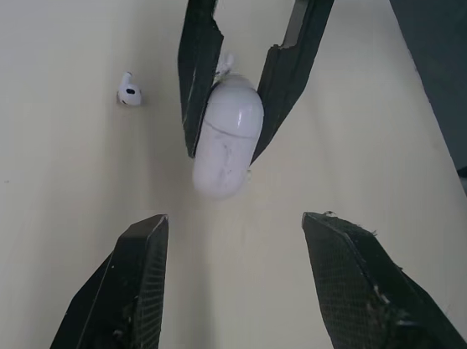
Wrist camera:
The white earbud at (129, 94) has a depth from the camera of 22.8 centimetres.
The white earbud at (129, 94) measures 1.4 centimetres across.
